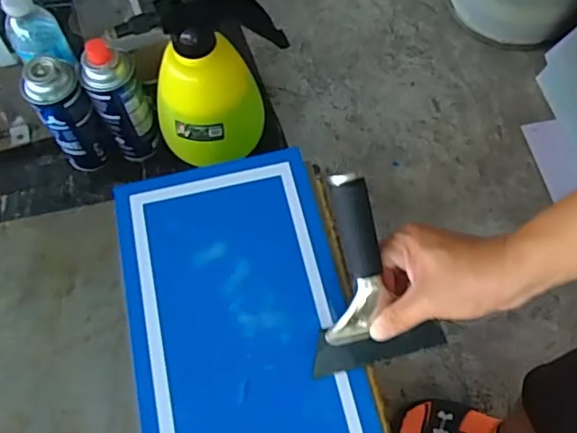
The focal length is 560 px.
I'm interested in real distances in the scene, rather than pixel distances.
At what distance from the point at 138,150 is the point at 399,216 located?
778mm

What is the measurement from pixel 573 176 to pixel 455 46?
1.603 ft

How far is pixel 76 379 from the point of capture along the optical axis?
50.4 centimetres

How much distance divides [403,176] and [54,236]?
1.014 m

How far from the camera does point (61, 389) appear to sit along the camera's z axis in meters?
0.501

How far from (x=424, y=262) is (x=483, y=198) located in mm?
1046

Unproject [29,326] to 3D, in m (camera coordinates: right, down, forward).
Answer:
(-0.246, 0.104, 0.529)

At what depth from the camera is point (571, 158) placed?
1446 mm

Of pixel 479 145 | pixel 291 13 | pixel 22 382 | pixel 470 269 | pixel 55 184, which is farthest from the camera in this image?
pixel 291 13

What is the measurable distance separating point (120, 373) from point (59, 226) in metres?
0.166

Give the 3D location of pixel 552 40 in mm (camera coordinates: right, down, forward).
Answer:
(739, -493, 1559)

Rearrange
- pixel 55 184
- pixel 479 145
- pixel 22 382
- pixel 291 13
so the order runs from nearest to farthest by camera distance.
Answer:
pixel 22 382
pixel 55 184
pixel 479 145
pixel 291 13

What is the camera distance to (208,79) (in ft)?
2.121

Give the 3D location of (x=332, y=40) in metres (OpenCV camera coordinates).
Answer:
(0.127, -0.513, 1.622)

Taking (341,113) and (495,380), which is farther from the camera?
(341,113)

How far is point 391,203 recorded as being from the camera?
138.7 centimetres

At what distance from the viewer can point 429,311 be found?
43.5cm

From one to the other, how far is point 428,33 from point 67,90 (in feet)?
4.035

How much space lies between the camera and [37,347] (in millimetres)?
521

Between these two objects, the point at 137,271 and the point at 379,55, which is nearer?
the point at 137,271

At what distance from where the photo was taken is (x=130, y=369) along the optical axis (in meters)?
0.509

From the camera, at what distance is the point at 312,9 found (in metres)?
1.666

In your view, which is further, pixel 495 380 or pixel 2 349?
pixel 495 380
